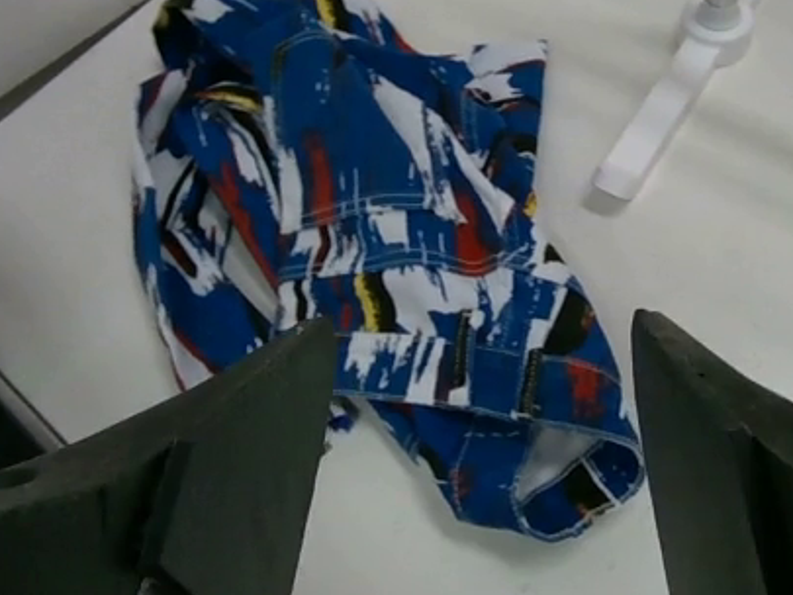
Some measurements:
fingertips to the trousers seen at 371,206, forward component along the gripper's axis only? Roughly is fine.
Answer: 25 centimeters.
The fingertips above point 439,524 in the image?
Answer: Yes.
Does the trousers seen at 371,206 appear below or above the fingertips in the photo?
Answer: Above.
